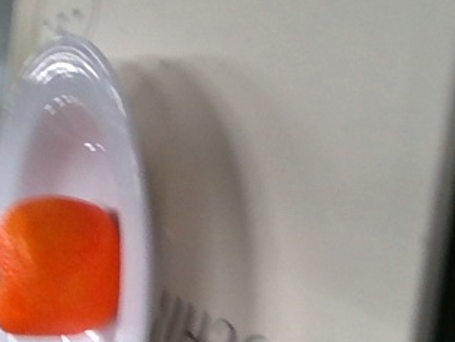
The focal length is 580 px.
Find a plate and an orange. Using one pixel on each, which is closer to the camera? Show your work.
Plate: at (64, 138), depth ~ 31.1 cm
Orange: at (54, 245), depth ~ 25.1 cm
Depths: 25.1 < 31.1
Closer: orange
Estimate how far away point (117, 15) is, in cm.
30.6
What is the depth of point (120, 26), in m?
0.302
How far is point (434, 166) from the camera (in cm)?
14.8
